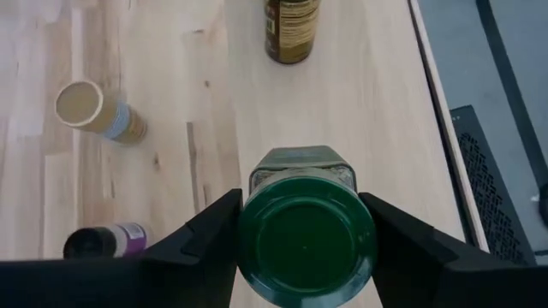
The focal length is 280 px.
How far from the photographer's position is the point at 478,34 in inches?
54.38

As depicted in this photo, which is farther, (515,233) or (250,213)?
(515,233)

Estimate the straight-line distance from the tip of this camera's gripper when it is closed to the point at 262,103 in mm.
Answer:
185

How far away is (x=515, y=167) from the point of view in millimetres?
1243

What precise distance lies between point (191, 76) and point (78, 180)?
0.766 feet

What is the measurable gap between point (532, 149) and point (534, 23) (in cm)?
66.0

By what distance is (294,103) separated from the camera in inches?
10.91

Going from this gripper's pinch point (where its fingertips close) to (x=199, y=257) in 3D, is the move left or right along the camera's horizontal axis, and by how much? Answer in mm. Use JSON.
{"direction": "left", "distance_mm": 27}

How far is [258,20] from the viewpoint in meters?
0.296

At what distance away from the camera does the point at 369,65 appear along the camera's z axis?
28.4 cm

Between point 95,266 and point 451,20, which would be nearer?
point 95,266

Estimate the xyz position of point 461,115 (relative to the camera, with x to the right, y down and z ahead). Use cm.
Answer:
(48.2, -10.6, 70.9)

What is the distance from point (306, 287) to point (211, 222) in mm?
36

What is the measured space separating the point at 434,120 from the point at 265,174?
0.236 meters

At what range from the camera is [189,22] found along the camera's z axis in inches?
18.19

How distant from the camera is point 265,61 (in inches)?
11.28

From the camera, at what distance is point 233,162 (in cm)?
41.6

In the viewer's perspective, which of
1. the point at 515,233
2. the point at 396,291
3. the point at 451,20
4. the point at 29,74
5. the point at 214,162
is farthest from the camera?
the point at 451,20

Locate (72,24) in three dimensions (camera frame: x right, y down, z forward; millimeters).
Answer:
(-343, -225, 465)

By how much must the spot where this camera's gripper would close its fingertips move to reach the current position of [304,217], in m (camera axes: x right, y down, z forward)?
(-0.002, -0.001, -0.027)

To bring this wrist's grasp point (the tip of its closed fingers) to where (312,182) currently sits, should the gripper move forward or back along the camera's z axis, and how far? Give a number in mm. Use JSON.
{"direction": "back", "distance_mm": 27}

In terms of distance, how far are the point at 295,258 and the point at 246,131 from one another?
0.200 m

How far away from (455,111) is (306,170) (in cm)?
77.9

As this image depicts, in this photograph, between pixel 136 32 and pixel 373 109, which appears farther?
pixel 136 32

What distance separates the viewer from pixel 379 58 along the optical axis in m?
0.285

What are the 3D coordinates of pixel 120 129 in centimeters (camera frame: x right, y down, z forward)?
(-20.4, -3.6, 36.4)

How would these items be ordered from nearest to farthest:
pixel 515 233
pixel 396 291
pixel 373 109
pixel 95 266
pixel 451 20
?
pixel 95 266 < pixel 396 291 < pixel 373 109 < pixel 515 233 < pixel 451 20
